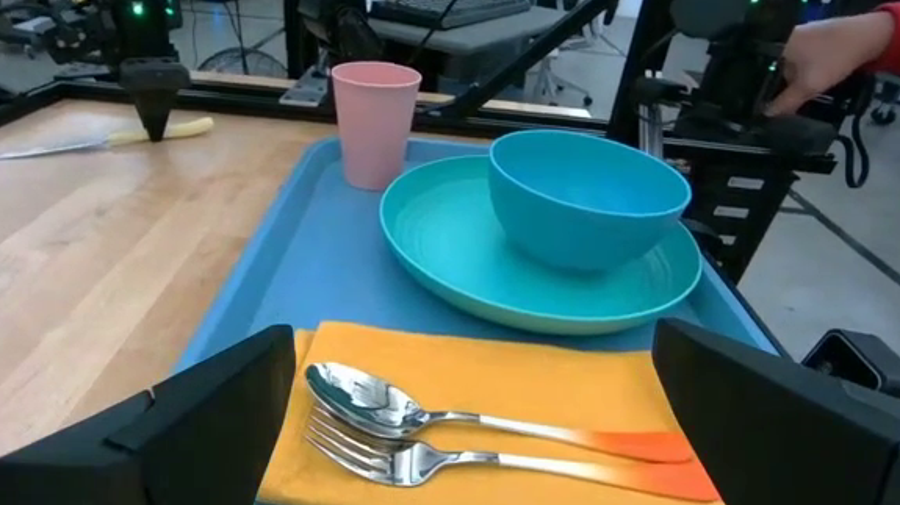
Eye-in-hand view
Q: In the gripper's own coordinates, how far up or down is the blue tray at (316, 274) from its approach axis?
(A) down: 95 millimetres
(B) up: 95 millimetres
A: A
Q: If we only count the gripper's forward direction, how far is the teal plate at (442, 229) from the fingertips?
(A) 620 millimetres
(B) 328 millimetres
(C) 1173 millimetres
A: B
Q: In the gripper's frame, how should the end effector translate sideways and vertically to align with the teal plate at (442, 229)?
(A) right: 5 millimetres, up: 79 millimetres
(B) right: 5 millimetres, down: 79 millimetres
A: B
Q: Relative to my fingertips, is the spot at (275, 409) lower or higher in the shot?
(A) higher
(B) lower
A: B
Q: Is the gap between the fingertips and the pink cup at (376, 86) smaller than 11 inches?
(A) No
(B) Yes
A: A
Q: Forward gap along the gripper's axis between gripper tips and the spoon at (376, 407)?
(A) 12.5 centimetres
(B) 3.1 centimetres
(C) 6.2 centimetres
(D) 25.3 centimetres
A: A
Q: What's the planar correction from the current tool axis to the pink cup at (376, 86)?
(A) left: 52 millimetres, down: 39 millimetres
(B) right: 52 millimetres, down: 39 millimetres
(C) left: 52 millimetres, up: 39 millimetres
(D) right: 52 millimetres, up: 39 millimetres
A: C
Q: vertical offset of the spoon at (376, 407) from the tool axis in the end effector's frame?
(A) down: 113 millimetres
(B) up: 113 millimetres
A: A
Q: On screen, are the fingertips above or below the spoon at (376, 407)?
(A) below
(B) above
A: B
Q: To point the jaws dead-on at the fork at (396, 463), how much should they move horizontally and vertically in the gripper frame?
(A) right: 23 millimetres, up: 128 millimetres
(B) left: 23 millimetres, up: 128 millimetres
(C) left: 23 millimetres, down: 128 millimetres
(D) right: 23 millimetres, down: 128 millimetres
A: C
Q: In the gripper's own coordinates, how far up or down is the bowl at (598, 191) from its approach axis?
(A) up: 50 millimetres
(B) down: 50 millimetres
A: B
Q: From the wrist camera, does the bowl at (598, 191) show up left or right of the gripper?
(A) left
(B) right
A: B
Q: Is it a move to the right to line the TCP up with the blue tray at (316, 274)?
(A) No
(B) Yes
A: A
